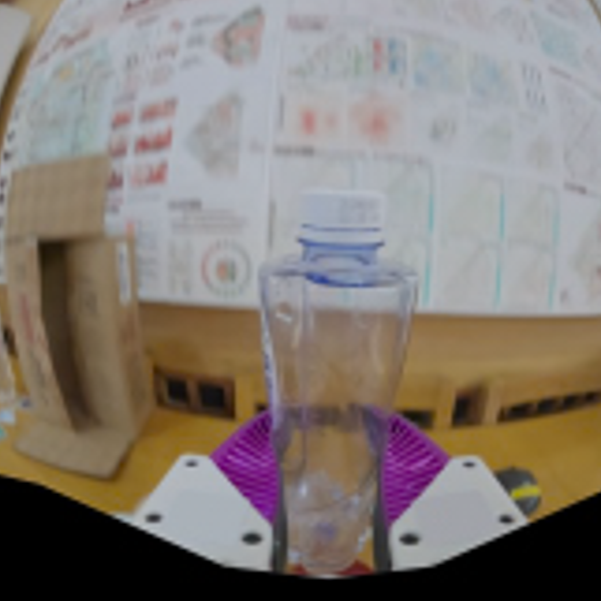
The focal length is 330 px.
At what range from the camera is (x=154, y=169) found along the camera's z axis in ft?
1.604

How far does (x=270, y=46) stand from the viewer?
425mm

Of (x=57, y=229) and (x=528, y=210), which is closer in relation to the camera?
(x=57, y=229)

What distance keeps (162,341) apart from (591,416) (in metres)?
0.850

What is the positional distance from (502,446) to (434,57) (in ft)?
2.131

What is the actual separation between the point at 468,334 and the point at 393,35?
1.753 feet

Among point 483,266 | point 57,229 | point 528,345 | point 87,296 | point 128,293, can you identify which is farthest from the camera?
point 528,345

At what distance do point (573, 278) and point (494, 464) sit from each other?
0.361 metres

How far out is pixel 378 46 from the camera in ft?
1.333

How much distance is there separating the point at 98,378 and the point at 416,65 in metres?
0.695

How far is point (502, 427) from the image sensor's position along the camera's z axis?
1.496 feet

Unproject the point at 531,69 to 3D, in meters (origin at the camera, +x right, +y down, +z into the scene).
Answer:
(0.421, -0.428, 0.365)

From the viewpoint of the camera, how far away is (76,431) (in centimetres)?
39.2

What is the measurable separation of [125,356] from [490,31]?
32.66 inches

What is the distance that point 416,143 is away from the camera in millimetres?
435

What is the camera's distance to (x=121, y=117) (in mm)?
480

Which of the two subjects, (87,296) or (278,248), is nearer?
(87,296)

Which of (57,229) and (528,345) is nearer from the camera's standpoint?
(57,229)

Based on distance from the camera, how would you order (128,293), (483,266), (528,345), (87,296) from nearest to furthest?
(87,296), (128,293), (483,266), (528,345)

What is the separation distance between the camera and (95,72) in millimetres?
466

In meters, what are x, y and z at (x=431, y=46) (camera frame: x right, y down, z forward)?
(0.212, -0.429, 0.393)

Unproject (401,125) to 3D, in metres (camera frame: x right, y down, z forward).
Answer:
(0.151, -0.269, 0.432)

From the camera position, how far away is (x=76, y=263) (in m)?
0.371
